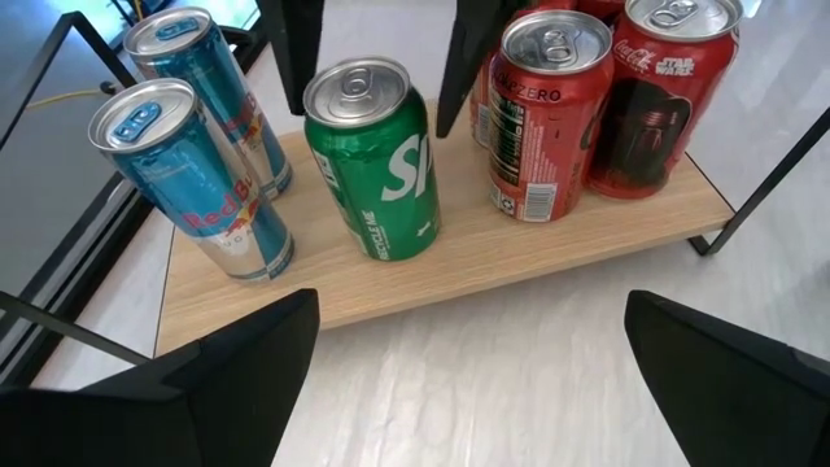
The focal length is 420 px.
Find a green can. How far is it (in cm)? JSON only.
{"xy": [367, 130], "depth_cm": 19.7}
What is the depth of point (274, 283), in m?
0.292
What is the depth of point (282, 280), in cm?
29.2
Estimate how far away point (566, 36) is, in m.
0.209
